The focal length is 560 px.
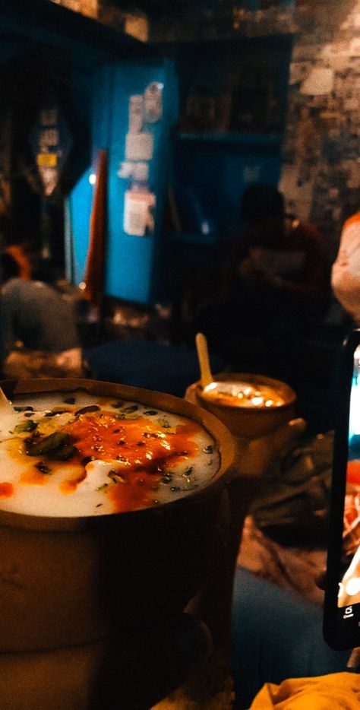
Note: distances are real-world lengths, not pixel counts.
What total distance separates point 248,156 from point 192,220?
2.15ft

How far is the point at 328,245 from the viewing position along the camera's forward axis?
3.61 m

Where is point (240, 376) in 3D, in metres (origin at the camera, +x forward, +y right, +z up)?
(1.27, 0.14, -0.05)

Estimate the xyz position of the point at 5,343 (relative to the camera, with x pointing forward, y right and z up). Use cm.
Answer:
(188, -59, 4)

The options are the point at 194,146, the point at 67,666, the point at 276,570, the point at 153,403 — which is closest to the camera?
the point at 67,666

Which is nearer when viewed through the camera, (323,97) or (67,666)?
(67,666)

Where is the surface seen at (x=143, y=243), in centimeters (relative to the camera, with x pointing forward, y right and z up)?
(431, -29, 86)

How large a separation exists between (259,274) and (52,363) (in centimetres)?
298

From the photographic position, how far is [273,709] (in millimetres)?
1092

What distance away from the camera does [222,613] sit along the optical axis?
947mm

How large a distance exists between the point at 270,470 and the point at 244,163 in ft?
11.9

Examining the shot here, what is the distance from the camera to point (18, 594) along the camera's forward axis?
0.49 metres

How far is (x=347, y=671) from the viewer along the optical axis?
1.24 metres

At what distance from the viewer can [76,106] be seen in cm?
328

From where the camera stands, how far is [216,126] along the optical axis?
423 centimetres

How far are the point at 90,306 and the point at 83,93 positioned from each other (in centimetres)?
142

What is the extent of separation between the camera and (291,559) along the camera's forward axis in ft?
6.52

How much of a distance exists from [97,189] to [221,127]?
1208mm

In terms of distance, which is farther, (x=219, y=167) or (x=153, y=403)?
(x=219, y=167)

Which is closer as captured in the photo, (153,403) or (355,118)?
(153,403)

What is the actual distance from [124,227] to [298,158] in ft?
4.36

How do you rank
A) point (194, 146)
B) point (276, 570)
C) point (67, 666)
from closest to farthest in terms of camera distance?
1. point (67, 666)
2. point (276, 570)
3. point (194, 146)

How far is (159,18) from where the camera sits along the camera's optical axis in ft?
11.8
